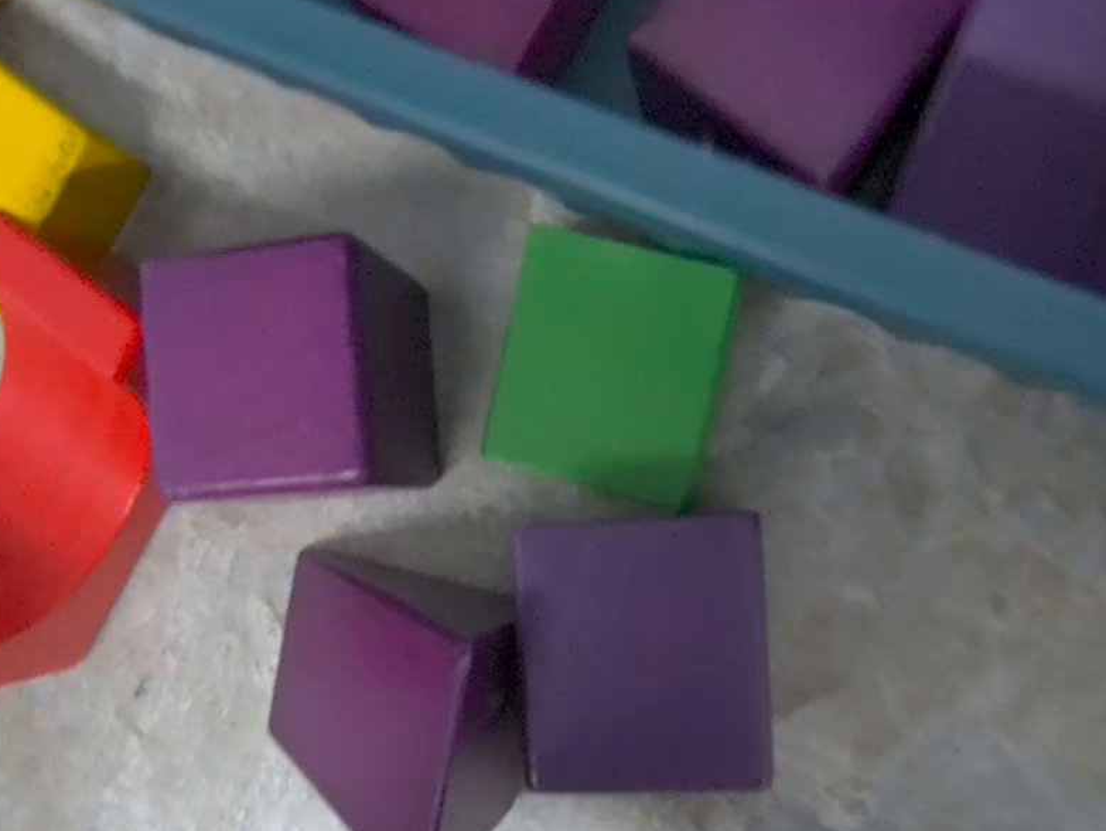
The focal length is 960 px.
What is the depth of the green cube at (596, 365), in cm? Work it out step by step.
Real size ≈ 2.8 cm
Edges: (504, 344), (719, 393)
Apparent size = sqrt((719 - 504)^2 + (393 - 344)^2) = 221 px
Distance from the camera = focal length * real size / apparent size = 960 * 2.8 / 221 = 12.2 cm
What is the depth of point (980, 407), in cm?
12.5
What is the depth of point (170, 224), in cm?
14.3
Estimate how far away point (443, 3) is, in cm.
11.9
